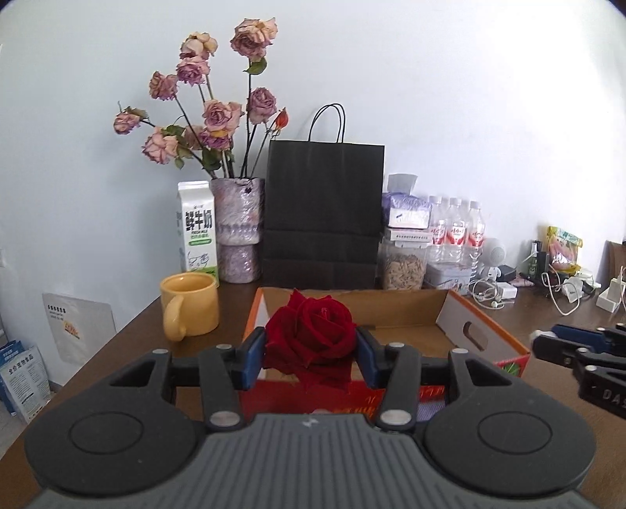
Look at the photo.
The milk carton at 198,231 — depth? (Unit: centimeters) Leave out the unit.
57.0
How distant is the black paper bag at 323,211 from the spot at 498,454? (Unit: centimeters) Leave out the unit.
59.6
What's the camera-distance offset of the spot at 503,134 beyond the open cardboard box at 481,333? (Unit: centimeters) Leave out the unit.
29.3
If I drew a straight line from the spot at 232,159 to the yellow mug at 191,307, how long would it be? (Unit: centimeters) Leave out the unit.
31.6
